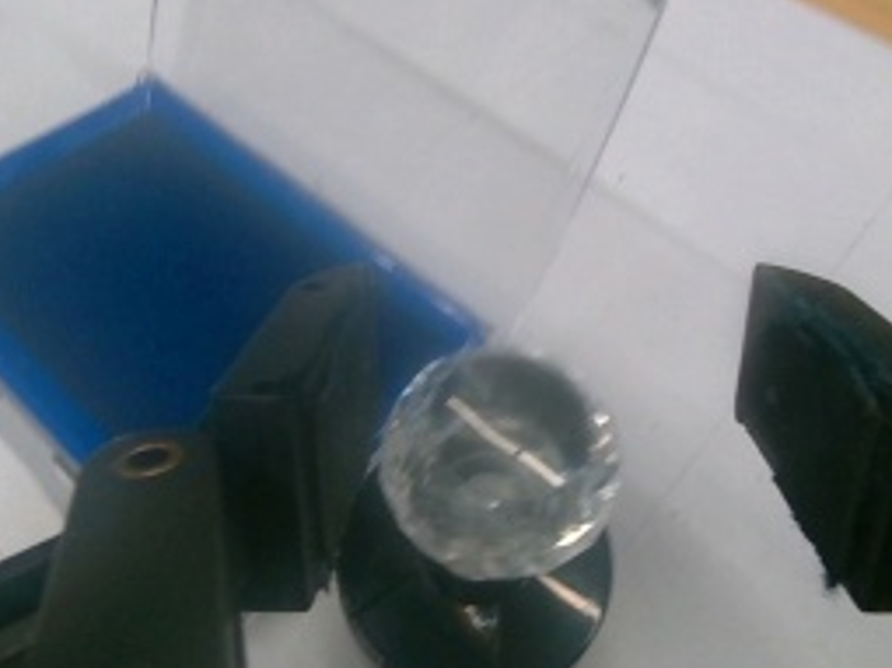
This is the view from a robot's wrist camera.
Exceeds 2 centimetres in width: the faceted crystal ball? yep
